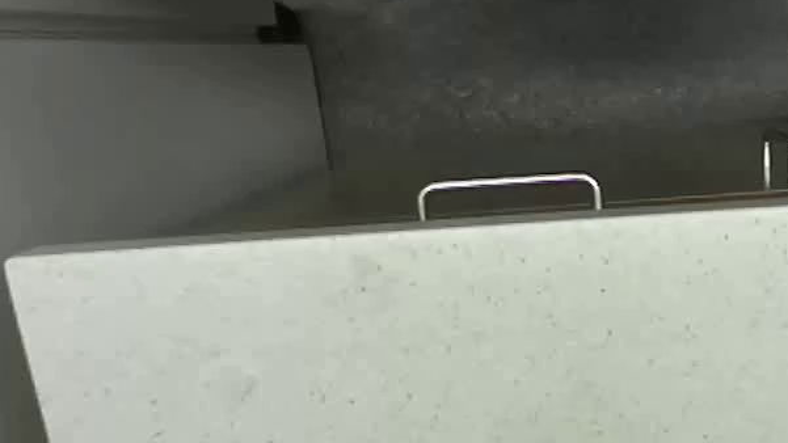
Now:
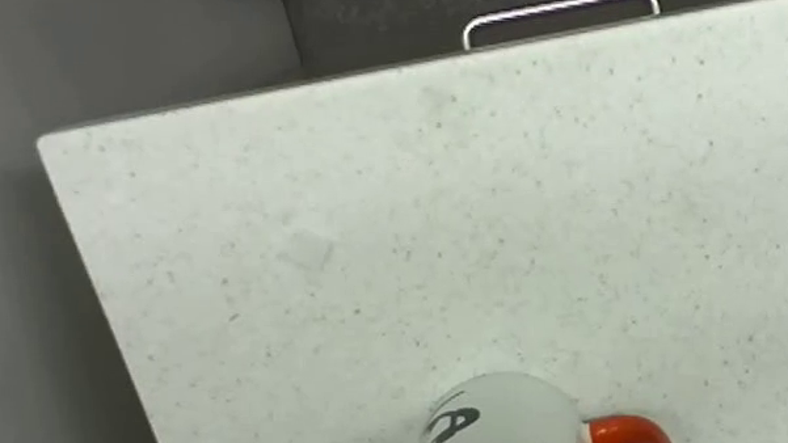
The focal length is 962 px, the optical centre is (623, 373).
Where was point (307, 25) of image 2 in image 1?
[339, 129]
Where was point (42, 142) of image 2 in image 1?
[9, 263]
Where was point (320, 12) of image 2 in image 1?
[352, 118]
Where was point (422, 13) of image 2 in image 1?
[447, 130]
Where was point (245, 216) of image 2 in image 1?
[179, 348]
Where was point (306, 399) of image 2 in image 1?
out of view
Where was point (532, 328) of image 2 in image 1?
out of view
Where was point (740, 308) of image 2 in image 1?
out of view
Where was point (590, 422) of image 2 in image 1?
out of view
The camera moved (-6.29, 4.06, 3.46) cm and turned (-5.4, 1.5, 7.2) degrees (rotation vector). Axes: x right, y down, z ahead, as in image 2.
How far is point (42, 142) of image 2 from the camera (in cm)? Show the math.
In image 1: (9, 263)
Lens distortion: small
With the camera's turn undone = (9, 263) rotated by (5.4, -1.5, -7.2) degrees = (-50, 250)
Shift in y = 250 − 142 = 108 px
Pixels from centre = 250 − 373 = -123 px
Depth = (focal length × move down − pixels from centre × move ahead) / shift = (962 × 4.06 − (-123) × 3.46) / 108 = (3905.72 − (-425.58)) / 108 = 4331.3 / 108 = 40.1 cm
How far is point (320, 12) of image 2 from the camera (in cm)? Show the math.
In image 1: (352, 118)
Lens distortion: small
With the camera's turn undone = (352, 118) rotated by (5.4, -1.5, -7.2) degrees = (280, 55)
Shift in y = 55 − 12 = 43 px
Pixels from centre = 55 − 373 = -318 px
Depth = (focal length × move down − pixels from centre × move ahead) / shift = (962 × 4.06 − (-318) × 3.46) / 43 = (3905.72 − (-1100.28)) / 43 = 5006 / 43 = 116.4 cm
